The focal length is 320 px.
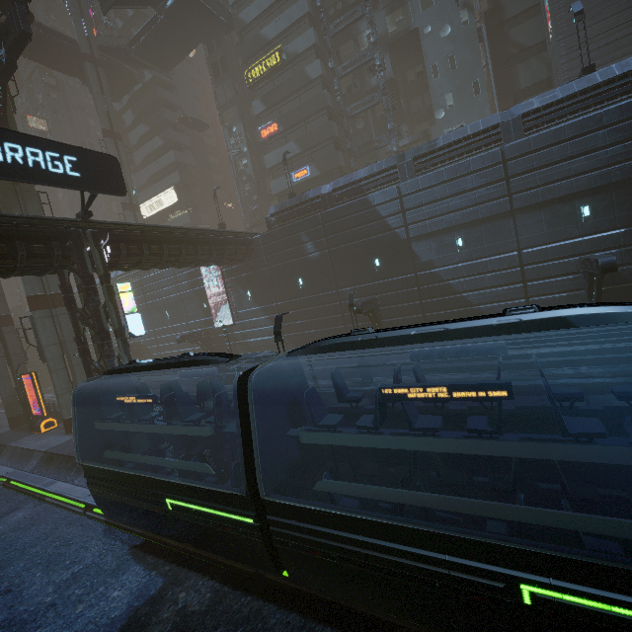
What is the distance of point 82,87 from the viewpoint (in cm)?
6450

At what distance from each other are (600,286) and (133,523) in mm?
22938

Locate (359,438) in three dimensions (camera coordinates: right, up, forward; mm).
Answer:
(785, -2196, 5645)

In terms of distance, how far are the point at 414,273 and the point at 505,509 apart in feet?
60.8

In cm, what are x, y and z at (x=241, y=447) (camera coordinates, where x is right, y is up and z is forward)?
(-166, -293, 702)

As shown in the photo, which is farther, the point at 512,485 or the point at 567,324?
the point at 512,485

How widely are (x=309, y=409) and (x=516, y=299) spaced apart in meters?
17.7

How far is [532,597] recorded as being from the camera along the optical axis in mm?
4496

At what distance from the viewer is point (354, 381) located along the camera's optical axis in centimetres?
2050

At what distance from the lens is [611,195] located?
16172mm

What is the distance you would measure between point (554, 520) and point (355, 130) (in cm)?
3731

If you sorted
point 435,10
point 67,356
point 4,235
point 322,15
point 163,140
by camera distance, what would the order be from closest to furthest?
point 4,235 → point 67,356 → point 435,10 → point 322,15 → point 163,140

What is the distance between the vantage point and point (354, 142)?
113 ft

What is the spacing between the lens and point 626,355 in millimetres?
15273

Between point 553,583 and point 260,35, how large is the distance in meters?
46.0

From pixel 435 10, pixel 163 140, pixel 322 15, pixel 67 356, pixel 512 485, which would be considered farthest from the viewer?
pixel 163 140

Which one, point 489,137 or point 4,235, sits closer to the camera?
point 4,235

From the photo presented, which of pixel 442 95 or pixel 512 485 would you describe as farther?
pixel 442 95

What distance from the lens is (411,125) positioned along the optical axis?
116ft

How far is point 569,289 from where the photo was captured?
17516 millimetres

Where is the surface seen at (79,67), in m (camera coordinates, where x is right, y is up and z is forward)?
(-28.21, 29.62, 37.69)

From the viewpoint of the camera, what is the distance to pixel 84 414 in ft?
36.9

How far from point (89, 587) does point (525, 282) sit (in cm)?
2366
